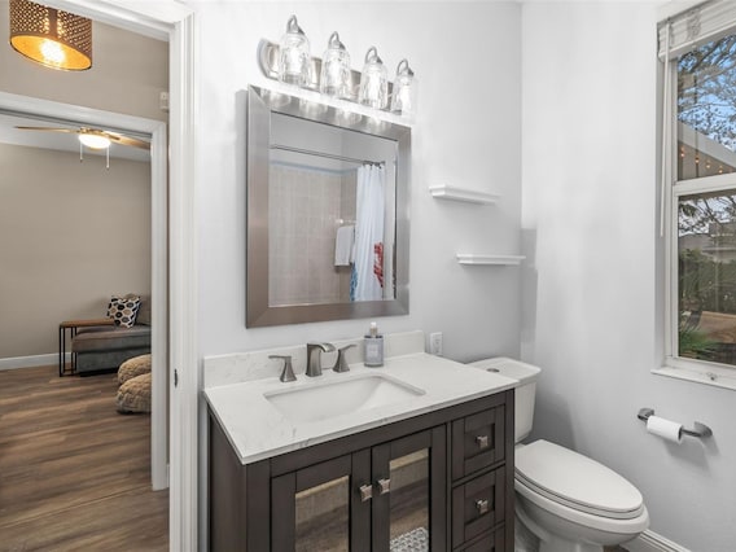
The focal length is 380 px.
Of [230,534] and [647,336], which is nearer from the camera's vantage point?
[230,534]

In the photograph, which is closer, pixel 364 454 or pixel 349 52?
pixel 364 454

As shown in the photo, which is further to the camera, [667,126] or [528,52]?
[528,52]

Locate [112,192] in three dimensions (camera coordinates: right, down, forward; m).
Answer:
(-3.42, -1.12, 5.11)

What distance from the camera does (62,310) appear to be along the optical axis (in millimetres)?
4886

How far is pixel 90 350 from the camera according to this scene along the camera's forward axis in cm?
432

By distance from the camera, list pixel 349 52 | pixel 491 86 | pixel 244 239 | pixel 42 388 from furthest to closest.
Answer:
1. pixel 42 388
2. pixel 491 86
3. pixel 349 52
4. pixel 244 239

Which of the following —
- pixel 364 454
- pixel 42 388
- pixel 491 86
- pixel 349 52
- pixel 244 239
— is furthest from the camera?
pixel 42 388

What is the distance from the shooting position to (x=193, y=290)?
1259 millimetres

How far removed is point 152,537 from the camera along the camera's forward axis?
5.93 feet

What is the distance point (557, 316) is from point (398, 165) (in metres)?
1.18

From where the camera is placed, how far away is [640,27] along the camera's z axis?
1.67m

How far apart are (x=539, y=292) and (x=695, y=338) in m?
0.70

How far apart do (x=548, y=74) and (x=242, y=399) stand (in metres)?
2.21

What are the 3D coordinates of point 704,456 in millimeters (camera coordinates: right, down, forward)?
(1334, 717, 1500)

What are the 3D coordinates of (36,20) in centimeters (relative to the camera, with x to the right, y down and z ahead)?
(-136, -105, 157)

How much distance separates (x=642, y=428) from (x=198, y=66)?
228 centimetres

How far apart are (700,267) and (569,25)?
1356 mm

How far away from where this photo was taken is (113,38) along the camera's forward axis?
6.75 feet

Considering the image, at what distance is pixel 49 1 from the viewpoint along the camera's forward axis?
1.12 metres

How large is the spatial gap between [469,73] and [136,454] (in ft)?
10.2

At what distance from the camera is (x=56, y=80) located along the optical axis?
191 cm

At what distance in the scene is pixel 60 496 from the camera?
208cm
